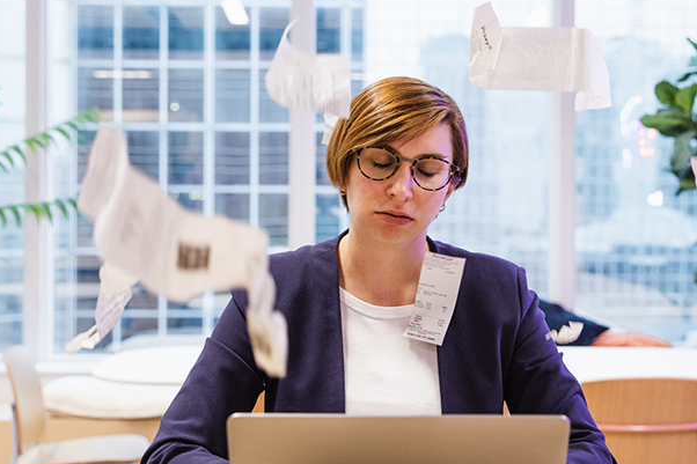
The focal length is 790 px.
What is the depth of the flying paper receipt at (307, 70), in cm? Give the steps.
Edge pixels: (293, 21), (293, 108)
True size ≈ 9.4 cm
Size in pixels = 108 − 21 = 87 px
Distance = focal length × true size / size in pixels = 790 × 9.4 / 87 = 85.4 cm
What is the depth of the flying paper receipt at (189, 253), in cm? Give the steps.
Edge pixels: (100, 129), (283, 375)
True size ≈ 24.9 cm
Size in pixels = √((283 − 100)² + (375 − 129)²) = 307 px
Distance = focal length × true size / size in pixels = 790 × 24.9 / 307 = 64.1 cm
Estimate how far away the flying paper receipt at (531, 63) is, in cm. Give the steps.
Edge pixels: (470, 41), (609, 74)
True size ≈ 16.9 cm
Size in pixels = √((609 − 470)² + (74 − 41)²) = 143 px
Distance = focal length × true size / size in pixels = 790 × 16.9 / 143 = 93.4 cm
